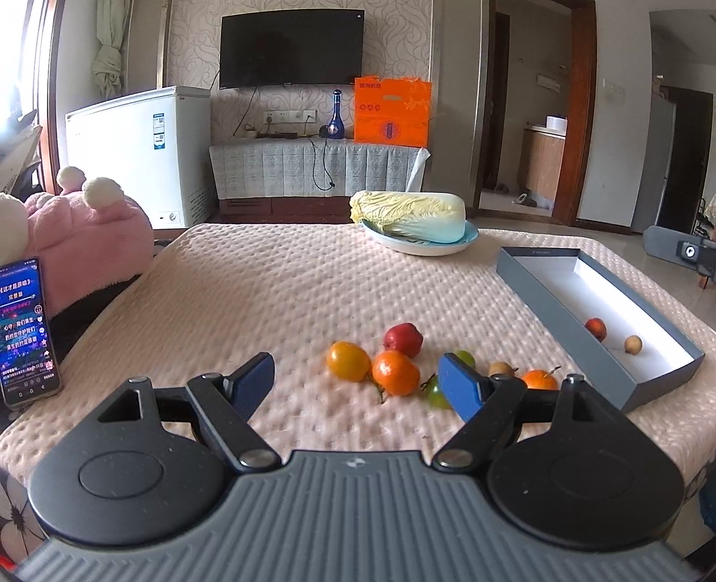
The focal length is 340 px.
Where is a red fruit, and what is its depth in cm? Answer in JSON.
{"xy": [403, 338], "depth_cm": 29.5}
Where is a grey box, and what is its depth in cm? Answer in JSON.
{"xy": [620, 378], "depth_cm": 22.4}
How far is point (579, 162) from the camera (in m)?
2.15
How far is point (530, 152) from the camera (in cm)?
306.5
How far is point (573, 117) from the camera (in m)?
2.09
